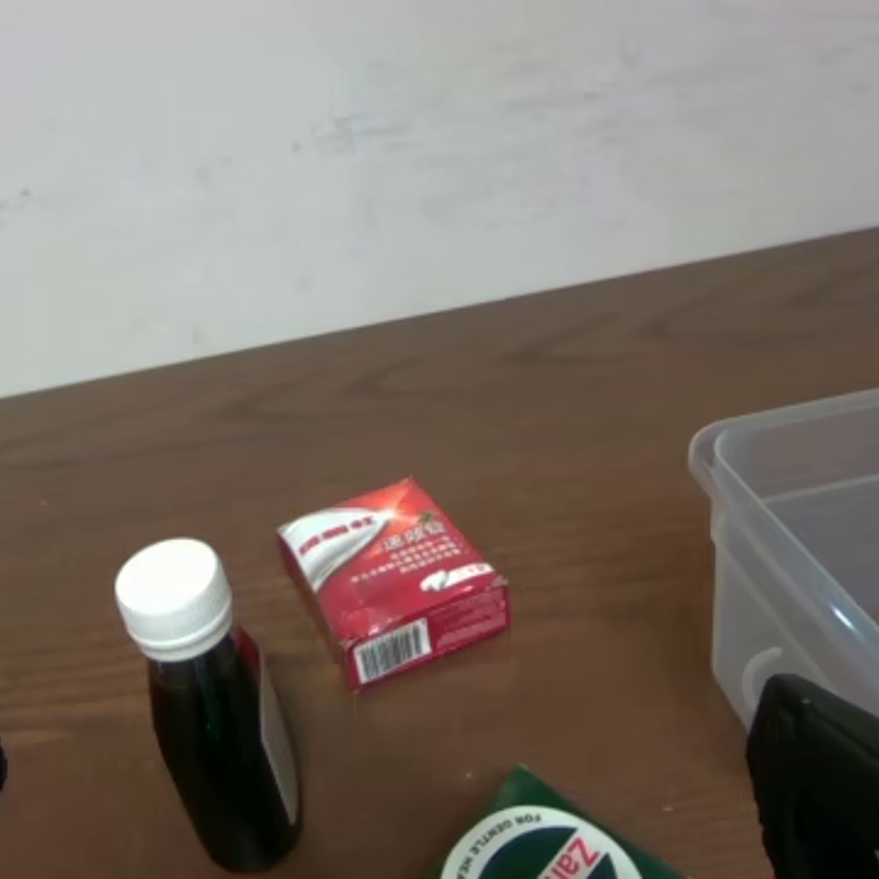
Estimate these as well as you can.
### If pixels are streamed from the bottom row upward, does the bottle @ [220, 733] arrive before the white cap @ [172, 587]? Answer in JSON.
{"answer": "yes"}

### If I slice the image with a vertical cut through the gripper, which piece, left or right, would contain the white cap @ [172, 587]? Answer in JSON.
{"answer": "left"}

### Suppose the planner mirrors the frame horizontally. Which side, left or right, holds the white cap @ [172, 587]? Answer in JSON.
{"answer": "right"}

